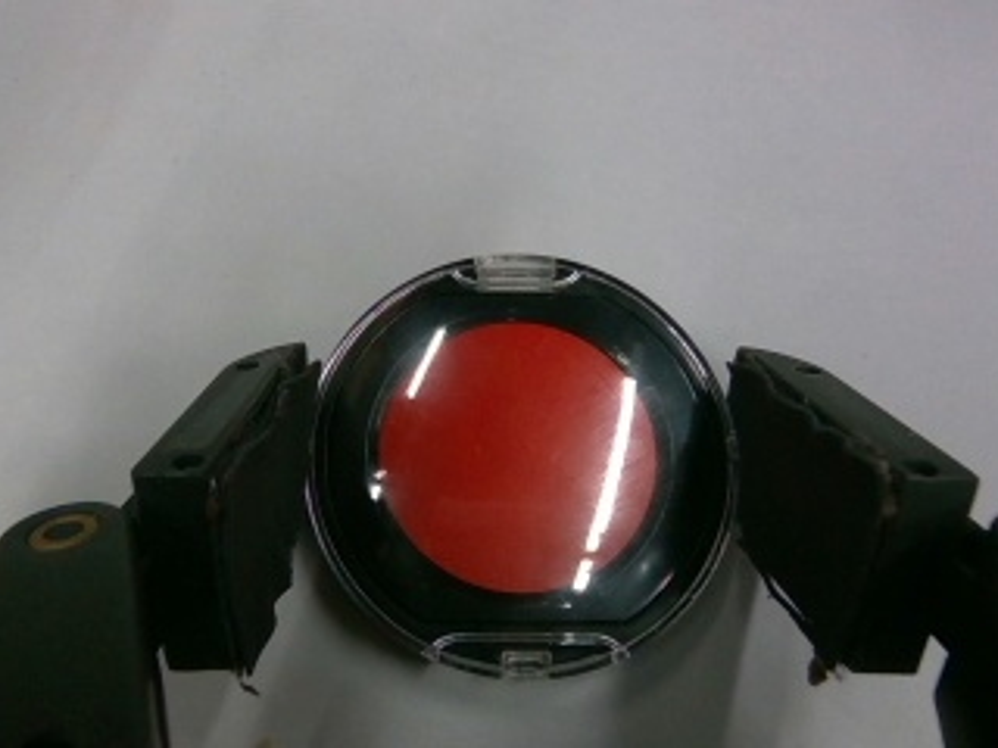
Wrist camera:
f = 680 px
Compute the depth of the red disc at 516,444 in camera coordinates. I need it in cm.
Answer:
8.6cm
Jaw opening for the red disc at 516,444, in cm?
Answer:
3.5cm
